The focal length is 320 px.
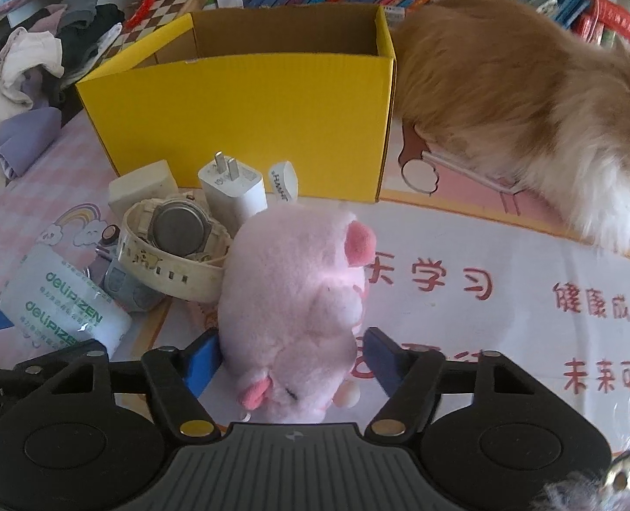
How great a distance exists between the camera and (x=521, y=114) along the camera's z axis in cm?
24.0

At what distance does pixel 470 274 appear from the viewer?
212 millimetres

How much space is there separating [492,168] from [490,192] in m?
0.028

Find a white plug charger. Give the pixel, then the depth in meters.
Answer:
(233, 186), 0.196 meters

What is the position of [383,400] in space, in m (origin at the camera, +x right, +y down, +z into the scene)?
(0.039, 0.080, 0.165)

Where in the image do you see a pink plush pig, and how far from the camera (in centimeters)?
[297, 305], 13.1 centimeters

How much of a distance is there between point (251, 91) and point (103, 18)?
593 millimetres

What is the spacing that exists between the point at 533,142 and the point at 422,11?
0.182 metres

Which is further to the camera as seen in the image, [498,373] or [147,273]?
[147,273]

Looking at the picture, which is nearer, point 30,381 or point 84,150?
point 30,381

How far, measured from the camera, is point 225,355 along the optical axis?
0.452ft

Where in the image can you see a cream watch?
(172, 244)

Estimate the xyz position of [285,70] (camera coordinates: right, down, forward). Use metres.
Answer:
(-0.016, -0.109, 0.170)

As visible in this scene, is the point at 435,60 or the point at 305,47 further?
the point at 305,47

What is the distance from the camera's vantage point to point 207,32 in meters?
0.324

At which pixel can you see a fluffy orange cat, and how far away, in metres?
(521, 93), 0.234 metres

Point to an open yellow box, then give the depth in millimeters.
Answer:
(249, 109), 196 millimeters

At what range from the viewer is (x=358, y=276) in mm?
142

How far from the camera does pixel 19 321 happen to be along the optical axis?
0.351 feet

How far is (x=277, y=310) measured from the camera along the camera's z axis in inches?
5.13

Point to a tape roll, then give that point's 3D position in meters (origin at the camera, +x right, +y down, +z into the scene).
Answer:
[63,310], at (-0.121, 0.027, 0.122)

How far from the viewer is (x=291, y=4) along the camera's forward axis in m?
0.476

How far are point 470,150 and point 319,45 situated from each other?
209 millimetres
